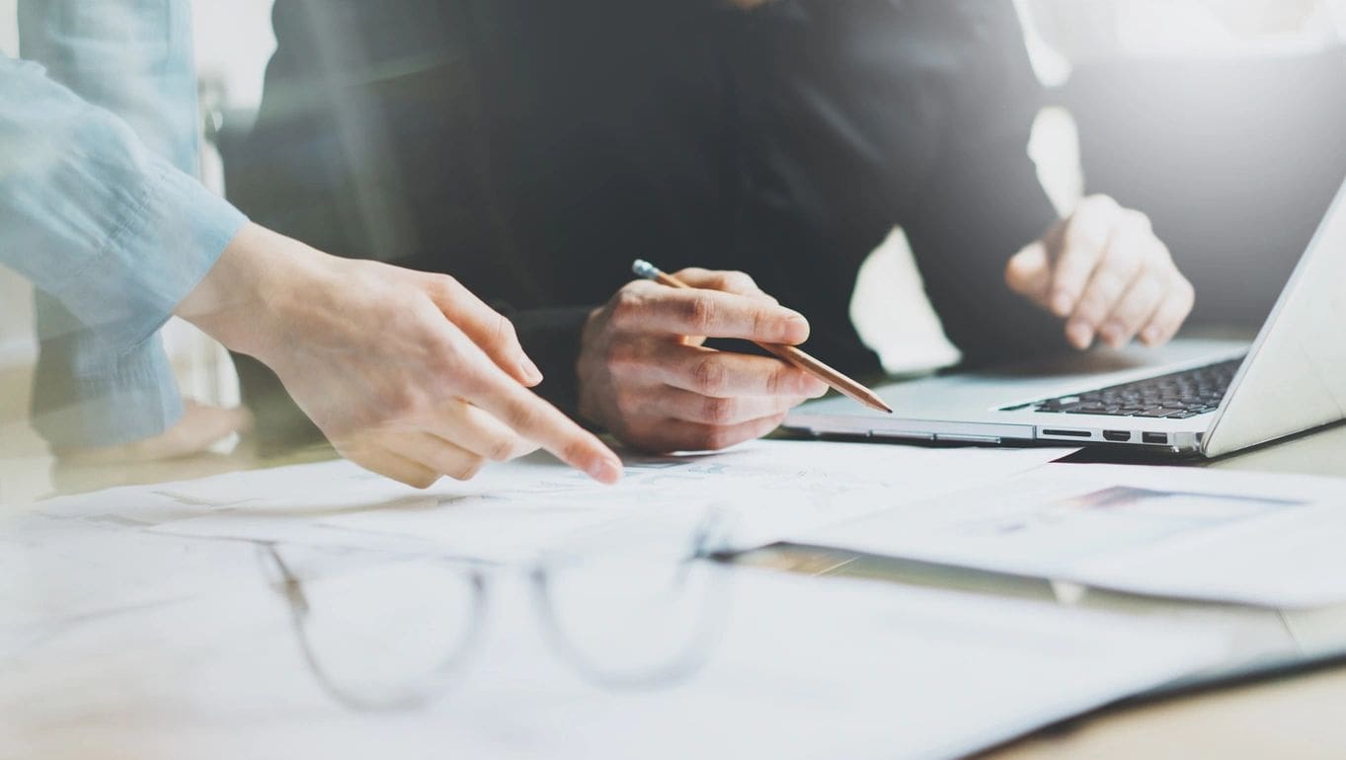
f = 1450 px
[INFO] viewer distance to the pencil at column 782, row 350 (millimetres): 746
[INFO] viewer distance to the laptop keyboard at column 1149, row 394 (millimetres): 783
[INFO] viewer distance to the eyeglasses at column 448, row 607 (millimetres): 493
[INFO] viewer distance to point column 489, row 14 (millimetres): 985
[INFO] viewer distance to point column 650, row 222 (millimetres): 1072
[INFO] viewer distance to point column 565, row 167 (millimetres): 1037
